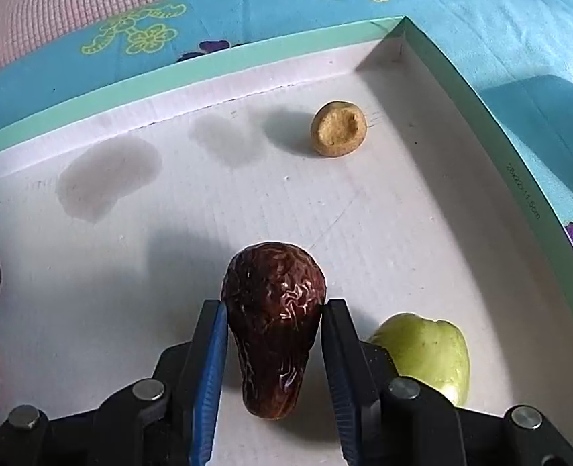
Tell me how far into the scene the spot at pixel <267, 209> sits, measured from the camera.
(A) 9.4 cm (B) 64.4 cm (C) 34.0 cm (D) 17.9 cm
D
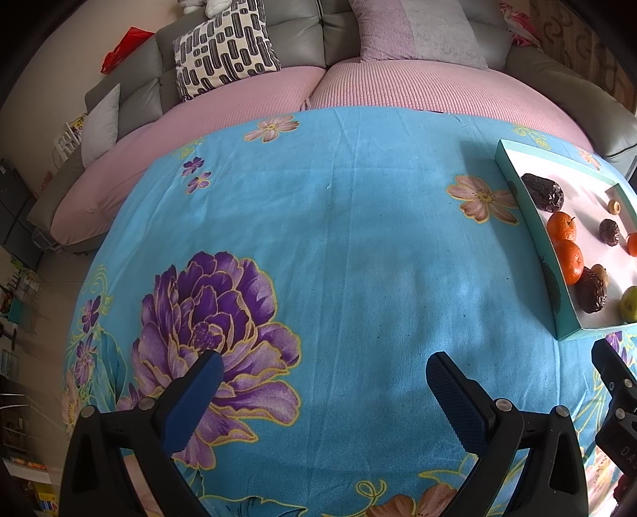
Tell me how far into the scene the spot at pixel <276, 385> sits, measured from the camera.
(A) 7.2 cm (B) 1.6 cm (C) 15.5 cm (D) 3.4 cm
C
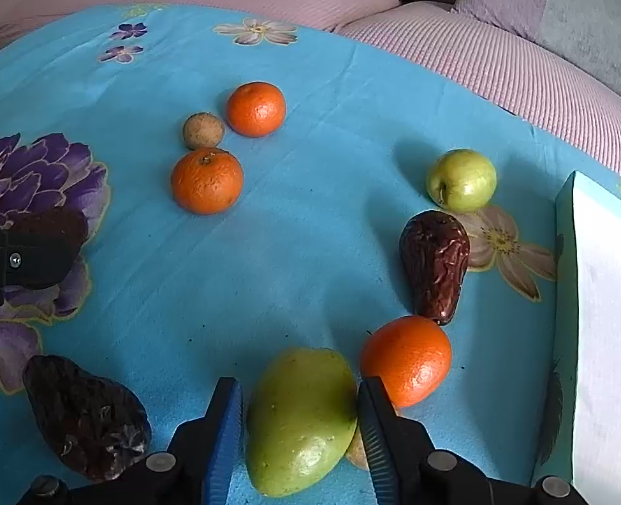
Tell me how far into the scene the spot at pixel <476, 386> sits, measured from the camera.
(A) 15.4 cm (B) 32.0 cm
A
